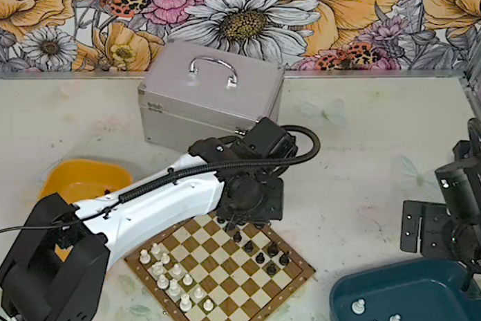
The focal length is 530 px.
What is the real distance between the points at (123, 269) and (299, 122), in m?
0.495
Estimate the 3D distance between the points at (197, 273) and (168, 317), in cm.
8.9
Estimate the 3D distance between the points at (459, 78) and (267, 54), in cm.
47.4
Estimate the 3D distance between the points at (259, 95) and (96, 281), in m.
0.571
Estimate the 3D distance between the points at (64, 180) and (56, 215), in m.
0.506
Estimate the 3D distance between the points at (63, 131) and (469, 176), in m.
0.841
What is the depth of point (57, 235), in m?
0.552
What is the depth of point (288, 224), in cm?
99.6
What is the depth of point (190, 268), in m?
0.914
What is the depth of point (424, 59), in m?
1.273
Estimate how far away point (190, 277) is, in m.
0.893
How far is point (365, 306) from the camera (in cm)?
87.4
